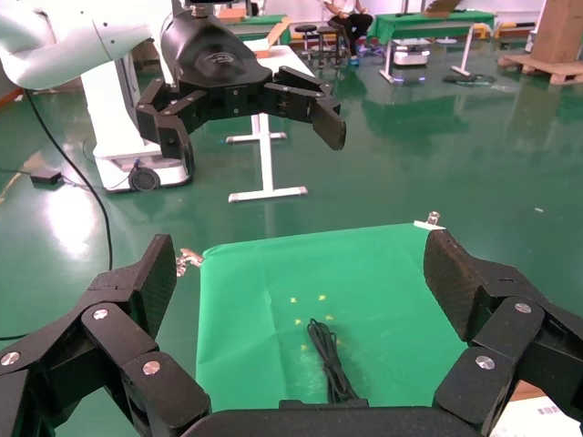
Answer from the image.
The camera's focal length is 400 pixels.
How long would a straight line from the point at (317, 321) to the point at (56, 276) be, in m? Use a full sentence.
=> Going straight from the point at (317, 321) to the point at (56, 276) covers 0.735 metres.
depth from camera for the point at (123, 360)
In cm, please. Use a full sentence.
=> Looking through the camera, the point at (123, 360) is about 8.4 centimetres away.
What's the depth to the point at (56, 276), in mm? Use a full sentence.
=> From the viewpoint of this photo, the point at (56, 276) is 1031 millimetres away.
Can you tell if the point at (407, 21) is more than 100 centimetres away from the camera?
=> Yes
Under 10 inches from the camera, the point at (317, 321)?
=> No
